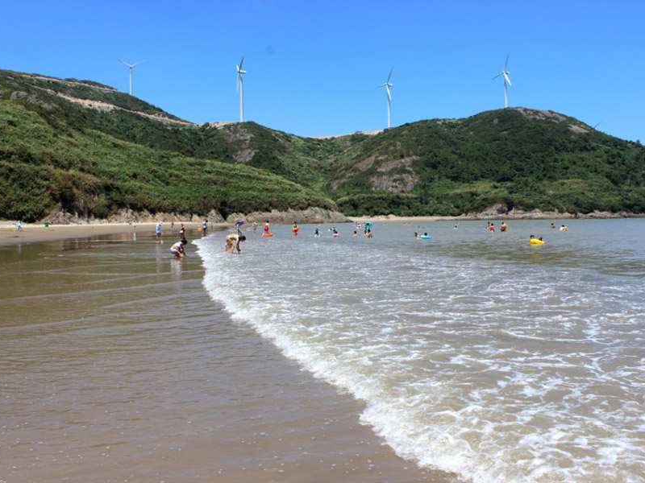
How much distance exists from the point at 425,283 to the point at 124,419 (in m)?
11.2

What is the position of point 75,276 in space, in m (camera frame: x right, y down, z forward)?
(-8.23, 1.17, 16.10)

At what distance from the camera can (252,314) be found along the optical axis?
10171 mm

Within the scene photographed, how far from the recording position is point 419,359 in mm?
6891

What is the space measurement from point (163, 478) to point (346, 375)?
2975 millimetres

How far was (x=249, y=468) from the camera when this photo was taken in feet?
12.6

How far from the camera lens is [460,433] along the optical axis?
4493mm

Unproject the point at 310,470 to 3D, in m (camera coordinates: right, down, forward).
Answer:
(-0.10, 1.81, 3.80)

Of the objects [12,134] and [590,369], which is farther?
[12,134]

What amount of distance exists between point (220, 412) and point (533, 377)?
12.6ft

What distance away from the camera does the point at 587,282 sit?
1481cm

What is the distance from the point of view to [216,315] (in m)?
9.97

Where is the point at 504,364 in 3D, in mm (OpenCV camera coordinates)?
(2502, 1693, 6616)

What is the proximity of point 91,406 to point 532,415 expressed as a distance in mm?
4554

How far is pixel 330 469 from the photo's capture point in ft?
12.5

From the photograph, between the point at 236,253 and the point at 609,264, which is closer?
the point at 609,264

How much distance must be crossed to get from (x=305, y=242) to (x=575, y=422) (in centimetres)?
3483

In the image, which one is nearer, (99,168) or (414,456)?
(414,456)

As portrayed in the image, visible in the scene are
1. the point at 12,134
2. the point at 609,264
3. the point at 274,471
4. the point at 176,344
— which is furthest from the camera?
the point at 12,134

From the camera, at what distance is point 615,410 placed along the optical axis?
5.00 meters

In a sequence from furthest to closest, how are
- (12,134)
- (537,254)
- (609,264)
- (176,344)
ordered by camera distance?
(12,134), (537,254), (609,264), (176,344)

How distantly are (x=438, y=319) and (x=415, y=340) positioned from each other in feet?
5.77

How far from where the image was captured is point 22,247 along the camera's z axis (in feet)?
98.6
